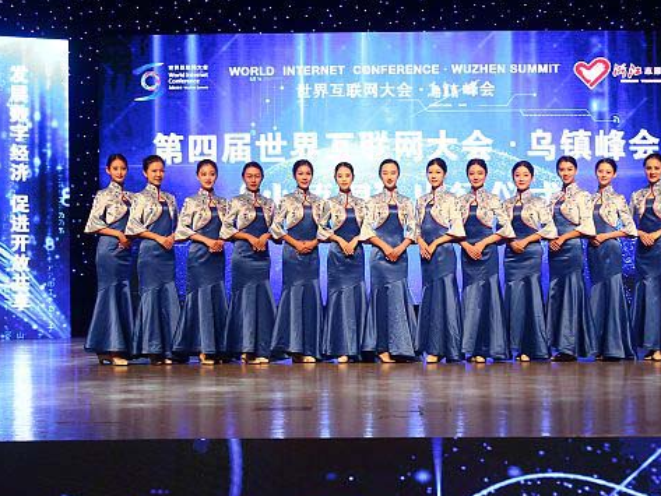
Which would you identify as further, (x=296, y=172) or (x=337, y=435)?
(x=296, y=172)

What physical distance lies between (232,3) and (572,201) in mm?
3891

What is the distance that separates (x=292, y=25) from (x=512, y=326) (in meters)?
3.73

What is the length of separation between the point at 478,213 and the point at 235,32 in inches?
133

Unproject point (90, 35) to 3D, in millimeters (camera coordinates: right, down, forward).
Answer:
(-2201, -1946, 9708)

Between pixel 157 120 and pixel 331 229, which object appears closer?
pixel 331 229

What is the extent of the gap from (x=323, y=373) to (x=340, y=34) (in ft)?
13.3

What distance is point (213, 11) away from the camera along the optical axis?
9309mm

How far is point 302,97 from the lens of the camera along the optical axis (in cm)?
924

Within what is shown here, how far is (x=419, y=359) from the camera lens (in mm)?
7370

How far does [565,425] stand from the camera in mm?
3465

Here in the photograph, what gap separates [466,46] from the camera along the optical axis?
9.13 meters

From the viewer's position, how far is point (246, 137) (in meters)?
9.24

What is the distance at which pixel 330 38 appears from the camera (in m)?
9.24

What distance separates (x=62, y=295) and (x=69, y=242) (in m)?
0.50

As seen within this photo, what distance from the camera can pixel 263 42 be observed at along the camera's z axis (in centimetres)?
927

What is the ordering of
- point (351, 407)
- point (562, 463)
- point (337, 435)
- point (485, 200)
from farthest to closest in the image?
point (485, 200)
point (351, 407)
point (337, 435)
point (562, 463)

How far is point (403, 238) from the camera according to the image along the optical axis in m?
7.14

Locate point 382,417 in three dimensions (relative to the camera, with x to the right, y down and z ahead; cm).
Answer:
(20, 64, 384)

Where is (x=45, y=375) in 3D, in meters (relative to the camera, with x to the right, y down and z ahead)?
(-1.64, 0.74, 6.00)

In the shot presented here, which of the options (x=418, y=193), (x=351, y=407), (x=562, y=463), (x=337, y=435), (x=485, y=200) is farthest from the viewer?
(x=418, y=193)

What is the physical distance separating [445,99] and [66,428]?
616 centimetres

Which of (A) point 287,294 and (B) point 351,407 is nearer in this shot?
(B) point 351,407
